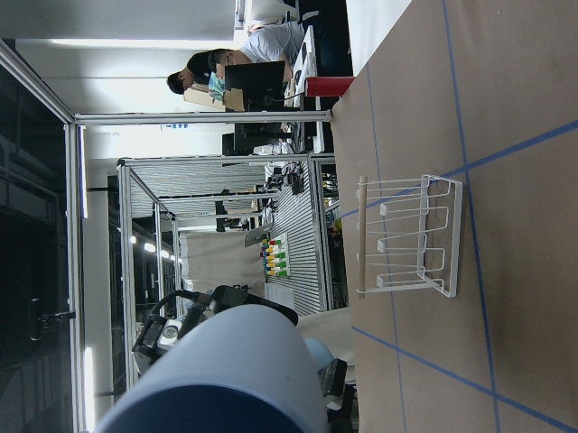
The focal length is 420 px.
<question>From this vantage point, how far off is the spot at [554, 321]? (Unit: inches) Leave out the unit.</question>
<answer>22.7</answer>
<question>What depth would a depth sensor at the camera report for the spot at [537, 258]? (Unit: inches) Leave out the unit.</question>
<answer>23.6</answer>
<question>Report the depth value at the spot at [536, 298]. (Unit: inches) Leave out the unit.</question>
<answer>23.9</answer>
